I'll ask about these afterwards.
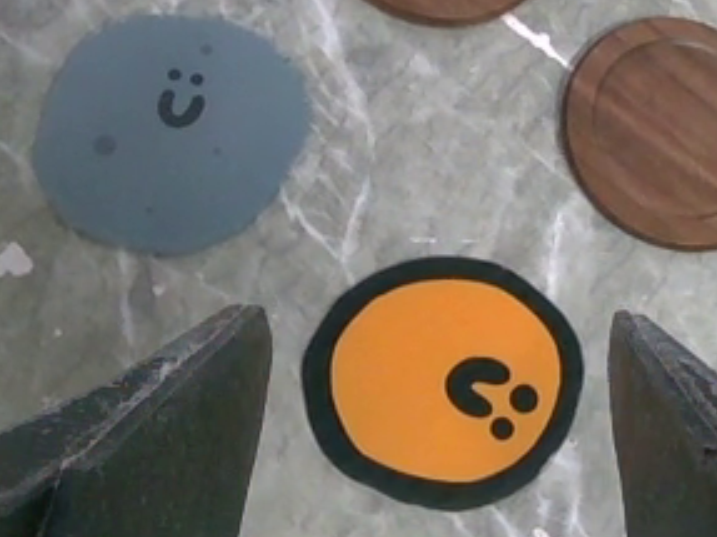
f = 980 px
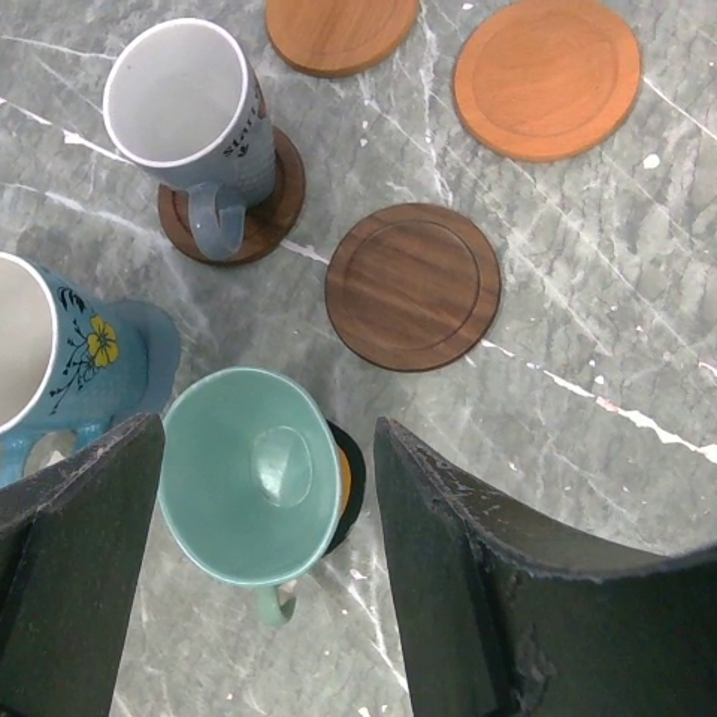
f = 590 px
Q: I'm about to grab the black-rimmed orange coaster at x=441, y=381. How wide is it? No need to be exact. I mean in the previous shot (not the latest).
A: 87 mm
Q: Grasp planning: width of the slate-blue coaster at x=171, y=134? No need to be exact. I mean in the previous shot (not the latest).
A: 83 mm, roughly.
